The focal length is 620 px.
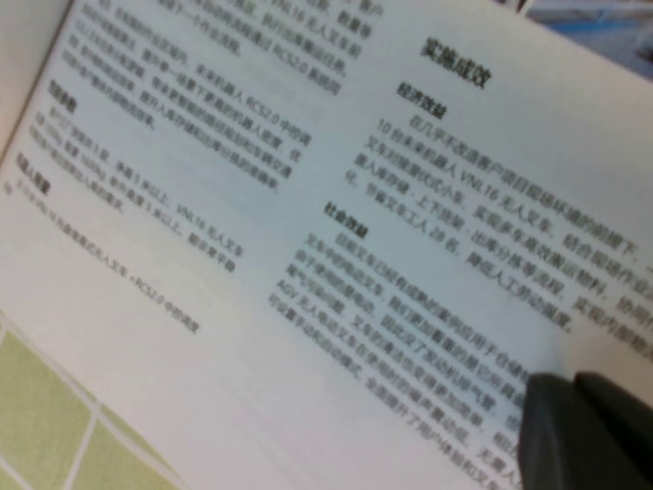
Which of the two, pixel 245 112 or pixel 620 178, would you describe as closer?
pixel 620 178

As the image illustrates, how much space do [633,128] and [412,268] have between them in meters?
0.052

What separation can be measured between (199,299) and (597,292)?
0.296ft

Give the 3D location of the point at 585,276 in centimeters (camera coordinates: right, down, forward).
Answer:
(5.3, 0.4, 12.7)

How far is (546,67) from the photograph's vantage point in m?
0.129

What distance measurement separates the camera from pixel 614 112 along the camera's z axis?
0.125 metres

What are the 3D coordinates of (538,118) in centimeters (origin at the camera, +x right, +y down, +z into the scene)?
(4.4, -2.9, 13.0)

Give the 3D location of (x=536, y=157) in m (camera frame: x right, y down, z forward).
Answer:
(0.044, -0.021, 0.130)

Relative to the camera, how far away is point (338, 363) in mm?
143

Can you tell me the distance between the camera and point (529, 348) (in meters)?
0.130

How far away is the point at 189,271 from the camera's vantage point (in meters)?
0.153

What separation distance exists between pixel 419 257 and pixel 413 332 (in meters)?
0.017

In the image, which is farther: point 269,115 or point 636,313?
point 269,115

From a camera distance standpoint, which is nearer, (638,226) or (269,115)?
(638,226)

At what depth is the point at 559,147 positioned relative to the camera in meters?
0.128

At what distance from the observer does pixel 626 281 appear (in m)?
0.124

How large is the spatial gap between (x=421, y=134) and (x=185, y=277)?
0.067m

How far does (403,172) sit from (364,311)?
3.3 cm

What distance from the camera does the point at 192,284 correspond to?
15.3cm

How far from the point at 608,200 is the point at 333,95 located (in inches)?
2.48

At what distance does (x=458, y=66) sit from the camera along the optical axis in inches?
5.29
